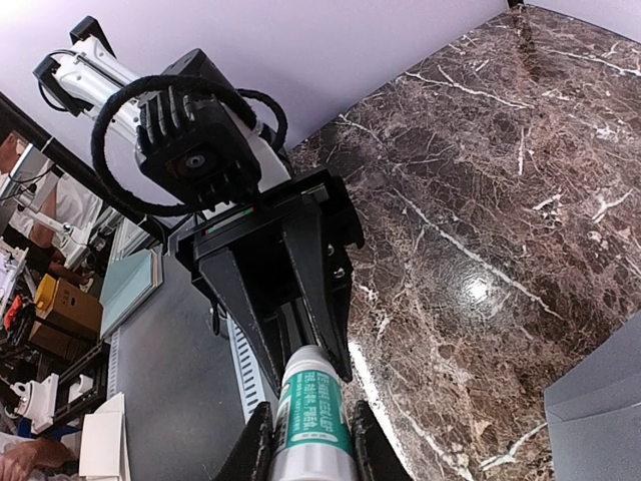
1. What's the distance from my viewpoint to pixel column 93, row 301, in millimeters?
I'd estimate 2601 millimeters.
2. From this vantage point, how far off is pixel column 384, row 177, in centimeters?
Close to 48.8 centimeters.
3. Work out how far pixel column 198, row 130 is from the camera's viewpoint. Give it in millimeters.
It's 106 millimeters away.
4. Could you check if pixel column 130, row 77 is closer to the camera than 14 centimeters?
no
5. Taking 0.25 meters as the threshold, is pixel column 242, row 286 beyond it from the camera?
no
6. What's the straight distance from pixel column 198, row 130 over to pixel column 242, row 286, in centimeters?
It's about 7.7 centimeters.
